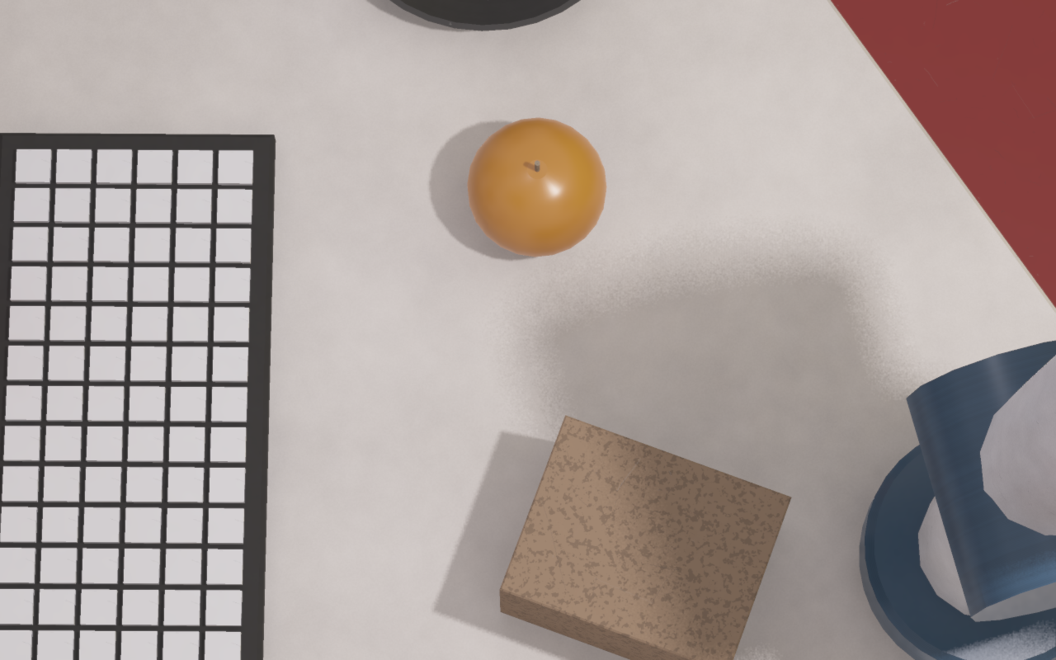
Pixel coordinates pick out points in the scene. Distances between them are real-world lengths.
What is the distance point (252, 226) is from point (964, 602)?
37.5cm

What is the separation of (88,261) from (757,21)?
1.112ft

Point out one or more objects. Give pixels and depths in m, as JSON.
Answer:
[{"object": "box", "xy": [641, 549], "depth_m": 1.558}]

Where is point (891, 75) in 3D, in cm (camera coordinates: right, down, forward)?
(26.1, -18.3, 252.0)

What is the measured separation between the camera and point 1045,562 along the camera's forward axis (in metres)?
1.39

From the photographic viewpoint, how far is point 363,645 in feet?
5.29

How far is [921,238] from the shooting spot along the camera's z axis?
1.66 metres

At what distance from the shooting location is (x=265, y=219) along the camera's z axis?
5.398ft

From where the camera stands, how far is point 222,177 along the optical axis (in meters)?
1.65

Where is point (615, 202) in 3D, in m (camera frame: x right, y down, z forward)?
(0.042, -0.060, 1.662)

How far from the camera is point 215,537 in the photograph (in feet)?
5.27

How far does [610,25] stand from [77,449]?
0.33m

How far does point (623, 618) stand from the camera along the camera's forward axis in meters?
1.55

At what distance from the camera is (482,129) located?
5.480 ft

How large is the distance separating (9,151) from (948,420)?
49.1cm
